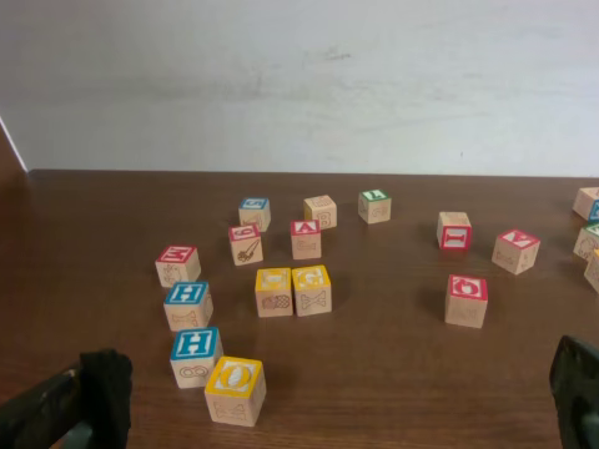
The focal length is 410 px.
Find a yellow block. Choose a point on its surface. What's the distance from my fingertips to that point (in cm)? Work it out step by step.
Where the fingertips would meet: at (324, 368), depth: about 9.5 cm
Yellow block: at (235, 373), depth: about 26.8 cm
Ahead = object depth - fingertip depth = 26.8 - 9.5 = 17.3 cm
Right of the fingertips: about -6.1 cm
Down from the fingertips: about 6.5 cm
Total distance = sqrt(ahead^2 + right^2 + down^2) = sqrt(17.3^2 + (-6.1)^2 + 6.5^2) = 19.5 cm
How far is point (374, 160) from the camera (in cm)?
63.5
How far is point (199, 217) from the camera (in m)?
0.530
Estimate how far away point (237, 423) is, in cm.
26.7
